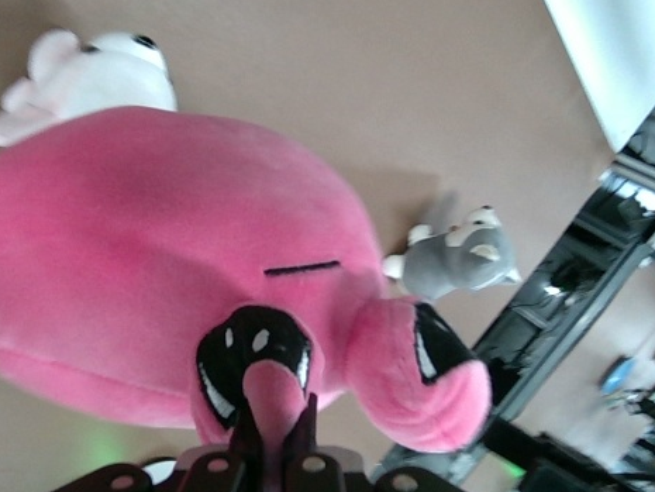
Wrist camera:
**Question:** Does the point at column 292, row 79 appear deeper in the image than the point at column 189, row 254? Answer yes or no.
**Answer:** yes

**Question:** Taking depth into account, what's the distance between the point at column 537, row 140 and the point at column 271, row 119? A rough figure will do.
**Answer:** about 59 centimetres

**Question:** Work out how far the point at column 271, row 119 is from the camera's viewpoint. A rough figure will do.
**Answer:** about 65 centimetres

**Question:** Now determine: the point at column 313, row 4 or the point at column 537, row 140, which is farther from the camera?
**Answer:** the point at column 537, row 140

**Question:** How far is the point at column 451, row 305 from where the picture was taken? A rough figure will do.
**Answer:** about 113 centimetres

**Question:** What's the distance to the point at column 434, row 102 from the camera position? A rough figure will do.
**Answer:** about 80 centimetres

